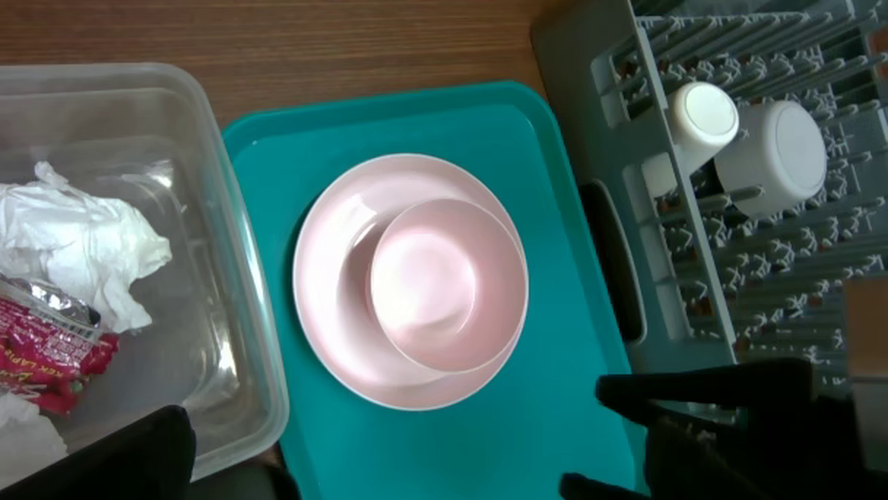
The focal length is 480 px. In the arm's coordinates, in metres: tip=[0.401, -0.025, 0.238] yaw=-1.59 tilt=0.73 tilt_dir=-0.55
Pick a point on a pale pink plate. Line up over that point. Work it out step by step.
Pale pink plate: pixel (402, 180)
Going straight down, the gripper lands at: (294, 379)
Error right in the picture: about 0.087 m
Error up in the picture: about 0.139 m
Picture right, in the arm's axes = (cos(yaw), sin(yaw)) = (cos(-1.59), sin(-1.59)) = (-0.019, -1.000)
Picture up, in the arm's axes = (-sin(yaw), cos(yaw)) = (1.000, -0.019)
Move = error right * picture right + error up * picture up = 0.087 * (-0.019, -1.000) + 0.139 * (1.000, -0.019) = (0.137, -0.090) m
New position = tip + move = (0.401, -0.025) + (0.137, -0.090) = (0.538, -0.115) m
Distance to move = sqrt(0.137^2 + (-0.090)^2) = 0.164 m
Lined up before moving (within 0.02 m)? 0.164 >= 0.02, so no
